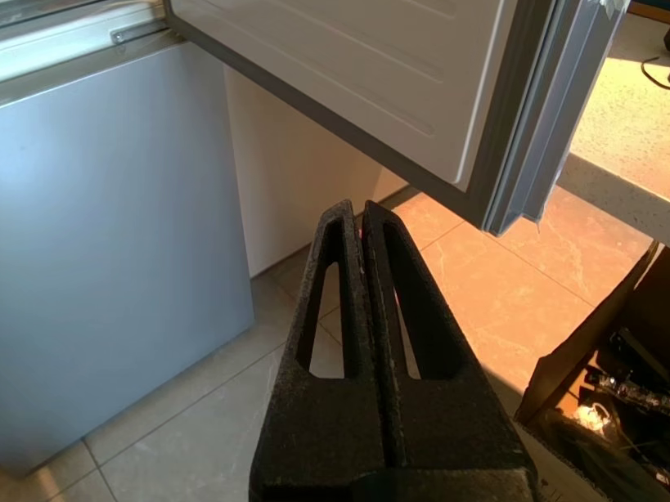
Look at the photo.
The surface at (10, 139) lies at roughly 67.9 centimeters from the camera.
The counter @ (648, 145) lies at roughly 52.1 centimeters from the camera.
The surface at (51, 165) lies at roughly 73.7 centimeters from the camera.
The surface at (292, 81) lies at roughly 60.6 centimeters from the camera.
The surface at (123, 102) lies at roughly 75.8 centimeters from the camera.
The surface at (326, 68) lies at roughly 55.3 centimeters from the camera.
